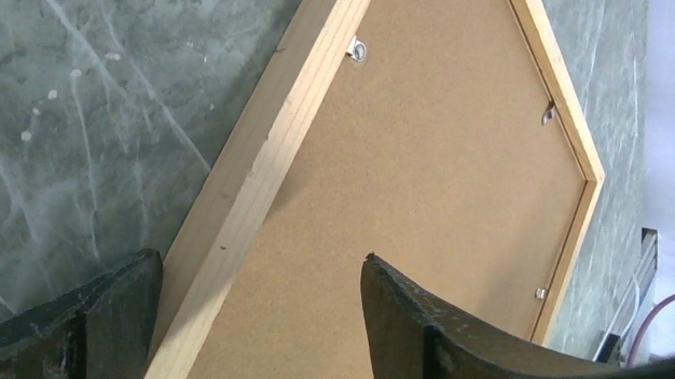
Along the gripper's pointing direction, the brown backing board @ column 434, row 179 lies ahead of the fingertips by 8.8 cm.
Seen from the wrist camera, the brown backing board @ column 434, row 179 is offset from the fingertips by 8.8 cm to the right.
